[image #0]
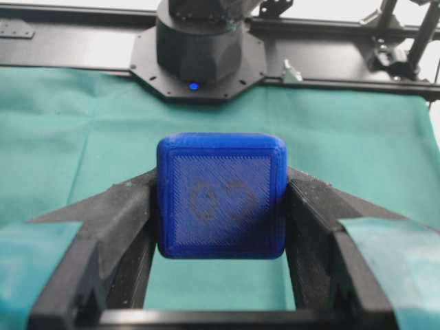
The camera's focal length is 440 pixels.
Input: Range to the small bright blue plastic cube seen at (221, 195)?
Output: 5.6 inches
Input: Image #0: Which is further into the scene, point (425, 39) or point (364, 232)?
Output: point (425, 39)
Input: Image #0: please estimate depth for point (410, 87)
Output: 25.6 inches
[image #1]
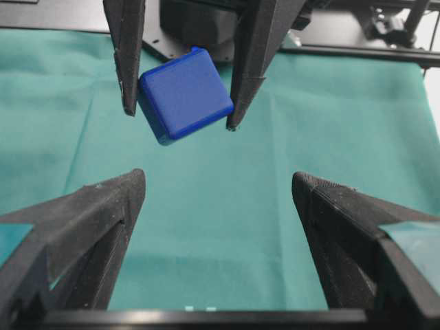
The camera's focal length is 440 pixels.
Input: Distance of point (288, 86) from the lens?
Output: 24.3 inches
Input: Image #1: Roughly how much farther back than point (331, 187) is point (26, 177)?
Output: 13.9 inches
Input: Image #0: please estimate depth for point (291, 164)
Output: 21.7 inches
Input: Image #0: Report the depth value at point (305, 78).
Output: 25.6 inches
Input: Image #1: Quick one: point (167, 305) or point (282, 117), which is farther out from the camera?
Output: point (282, 117)
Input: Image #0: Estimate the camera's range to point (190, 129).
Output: 22.7 inches
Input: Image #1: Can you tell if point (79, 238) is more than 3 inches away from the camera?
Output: yes
